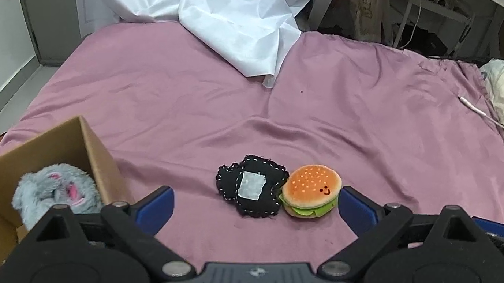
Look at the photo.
Q1. If the wrist camera rolled 180 degrees about its lens axis, on which side of the grey plush toy at (59,182) would the black felt toy at (230,177) appear, right or left?
A1. left

Q2. Suppose the grey plush toy at (59,182) stays put and the black felt toy at (230,177) gets nudged toward it. Seen from the camera, does the black felt toy at (230,177) slide left or right?
A2. left

